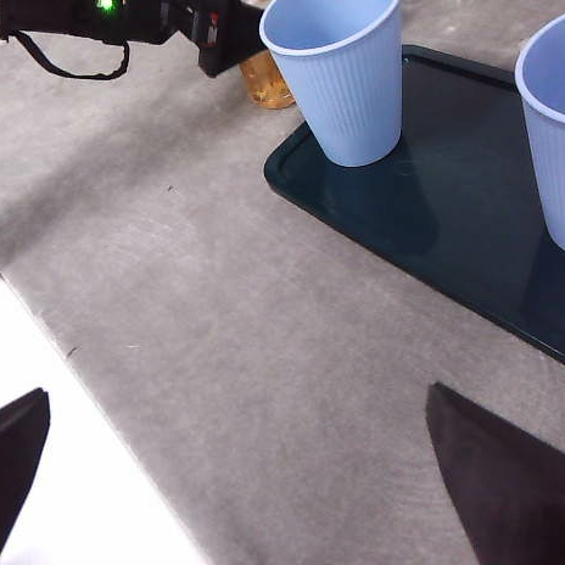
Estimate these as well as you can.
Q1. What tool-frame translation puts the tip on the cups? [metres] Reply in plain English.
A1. 0.058 metres to the right, 0.064 metres up and 0.228 metres forward, relative to the hand.

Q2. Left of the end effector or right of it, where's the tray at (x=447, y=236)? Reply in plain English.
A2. Confirmed: right.

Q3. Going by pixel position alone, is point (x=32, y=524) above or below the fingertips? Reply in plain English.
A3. Point (x=32, y=524) appears below the fingertips in the shot.

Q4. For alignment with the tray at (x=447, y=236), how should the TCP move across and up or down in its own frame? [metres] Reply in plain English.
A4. The sideways and vertical offset from the gripper's axis to the tray at (x=447, y=236) is 0.125 metres to the right and 0.028 metres down.

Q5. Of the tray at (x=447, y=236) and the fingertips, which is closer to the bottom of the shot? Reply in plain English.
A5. The fingertips are nearer the bottom of the shot than the tray at (x=447, y=236).

